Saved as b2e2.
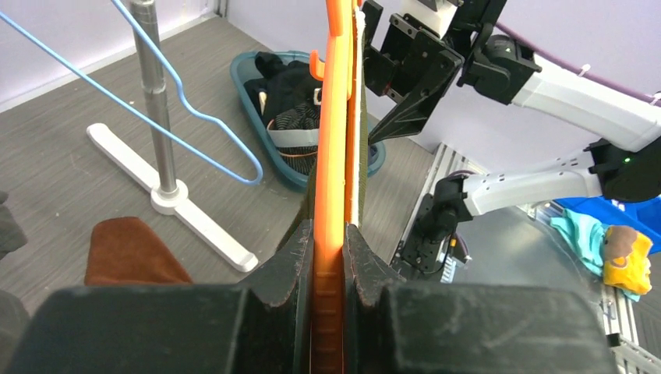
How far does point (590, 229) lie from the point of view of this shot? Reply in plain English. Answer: Point (590, 229) lies at roughly 86 cm from the camera.
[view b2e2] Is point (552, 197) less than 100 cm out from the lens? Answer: yes
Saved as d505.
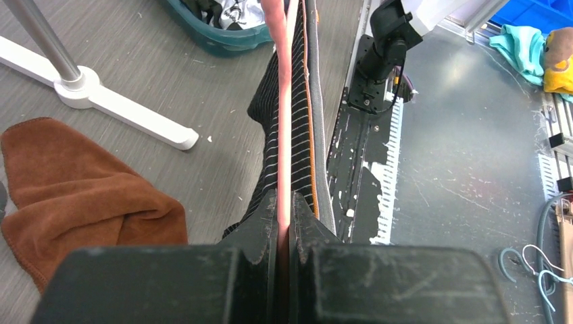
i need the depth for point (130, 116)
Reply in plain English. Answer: The camera sees point (130, 116) at a depth of 42 cm.
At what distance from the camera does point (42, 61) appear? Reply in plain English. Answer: The distance between the camera and point (42, 61) comes out to 42 cm.
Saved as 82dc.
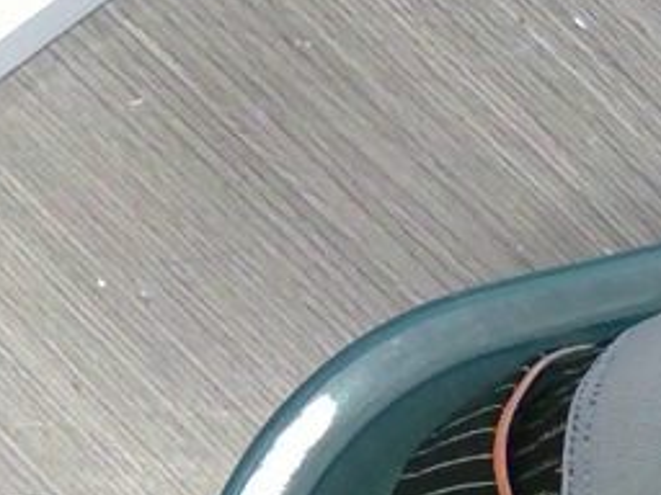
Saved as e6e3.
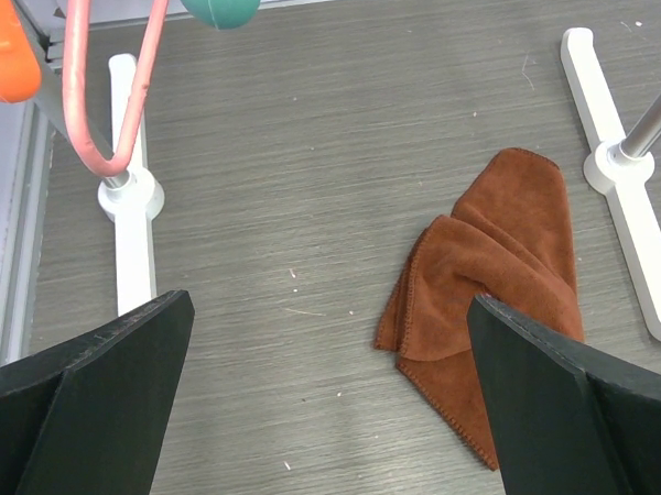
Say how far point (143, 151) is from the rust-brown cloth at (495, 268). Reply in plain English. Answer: Point (143, 151) and the rust-brown cloth at (495, 268) are 37 cm apart.
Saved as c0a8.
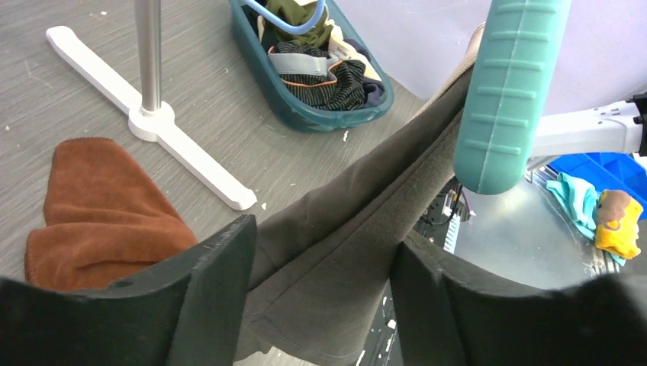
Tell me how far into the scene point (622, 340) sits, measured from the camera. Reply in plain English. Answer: From where the picture was taken, point (622, 340) is about 4 cm away.
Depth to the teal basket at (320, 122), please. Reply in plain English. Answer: The teal basket at (320, 122) appears at a camera distance of 52 cm.
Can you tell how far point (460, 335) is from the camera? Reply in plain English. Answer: The range from the camera to point (460, 335) is 7 cm.
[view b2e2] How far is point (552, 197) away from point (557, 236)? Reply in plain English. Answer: The 3D distance between point (552, 197) and point (557, 236) comes to 43 cm.
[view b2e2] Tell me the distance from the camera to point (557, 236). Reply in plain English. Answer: Along the camera's viewing axis, point (557, 236) is 87 cm out.
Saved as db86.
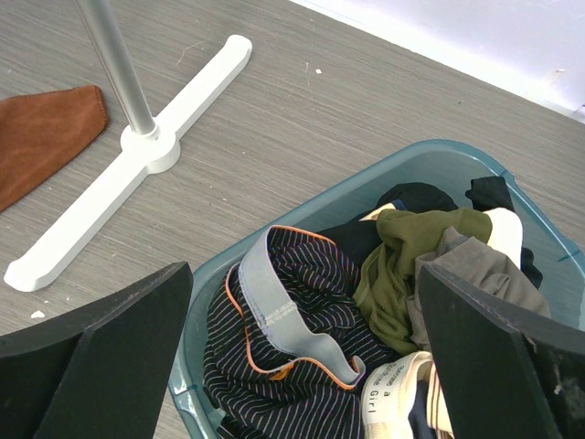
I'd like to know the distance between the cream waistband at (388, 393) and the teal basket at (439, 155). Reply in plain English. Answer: The estimated distance from the teal basket at (439, 155) to the cream waistband at (388, 393) is 24 cm.
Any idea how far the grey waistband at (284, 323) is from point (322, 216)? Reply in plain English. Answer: The distance of the grey waistband at (284, 323) from point (322, 216) is about 11 cm.
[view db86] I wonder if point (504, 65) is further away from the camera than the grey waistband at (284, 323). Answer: yes
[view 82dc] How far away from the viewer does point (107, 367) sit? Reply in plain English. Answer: The depth of point (107, 367) is 30 cm.
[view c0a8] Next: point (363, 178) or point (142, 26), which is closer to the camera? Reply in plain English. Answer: Of the two, point (363, 178) and point (142, 26), the one nearest the camera is point (363, 178).
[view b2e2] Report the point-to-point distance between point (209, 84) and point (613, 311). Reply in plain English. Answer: The Euclidean distance from point (209, 84) to point (613, 311) measures 108 cm.
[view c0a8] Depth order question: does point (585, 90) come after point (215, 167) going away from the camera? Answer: yes
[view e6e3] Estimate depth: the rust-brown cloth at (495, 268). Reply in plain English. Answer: The camera is separated from the rust-brown cloth at (495, 268) by 39 cm.
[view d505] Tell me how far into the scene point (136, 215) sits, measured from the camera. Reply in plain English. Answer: Point (136, 215) appears at a camera distance of 35 cm.
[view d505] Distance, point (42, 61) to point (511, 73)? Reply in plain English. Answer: The Euclidean distance from point (42, 61) to point (511, 73) measures 98 cm.
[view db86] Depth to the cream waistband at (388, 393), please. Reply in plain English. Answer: The cream waistband at (388, 393) is at a depth of 27 cm.
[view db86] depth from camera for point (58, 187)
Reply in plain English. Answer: Point (58, 187) appears at a camera distance of 42 cm.
